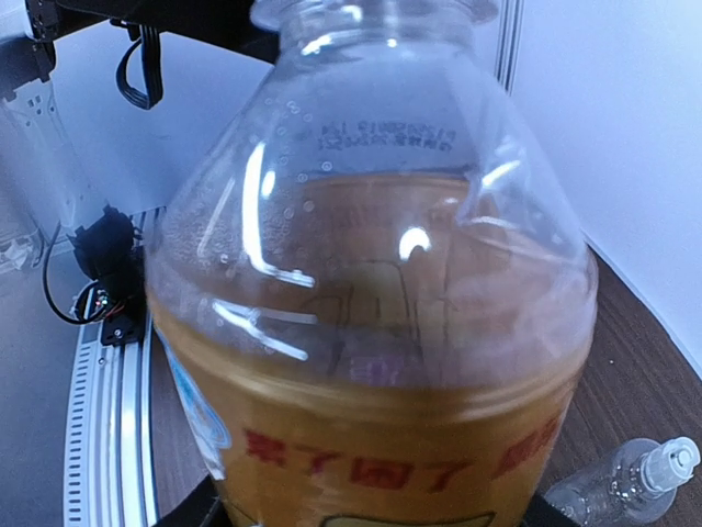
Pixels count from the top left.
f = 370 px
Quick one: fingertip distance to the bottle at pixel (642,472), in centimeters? 22.4
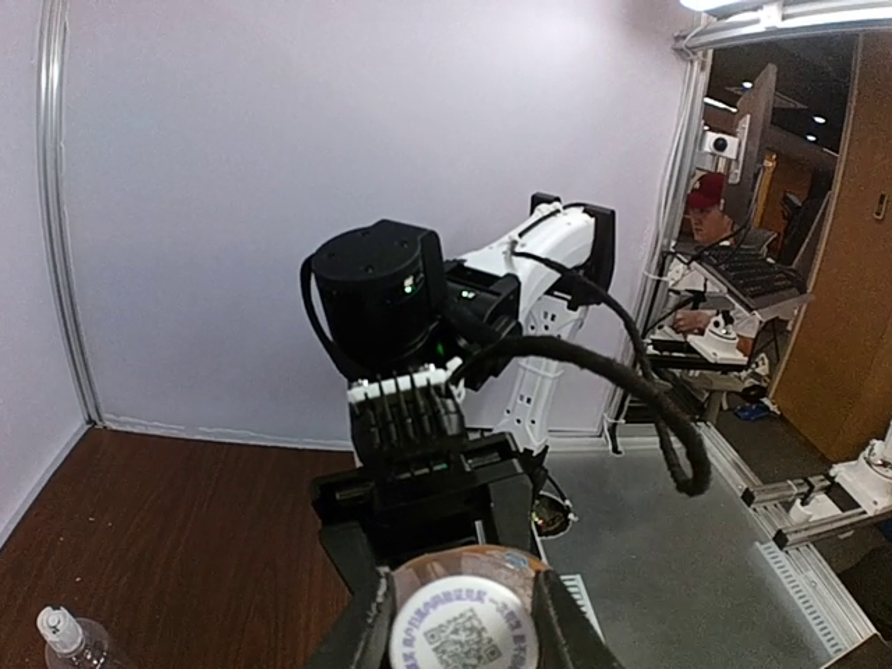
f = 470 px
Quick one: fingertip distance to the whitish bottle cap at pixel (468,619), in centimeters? 1.5
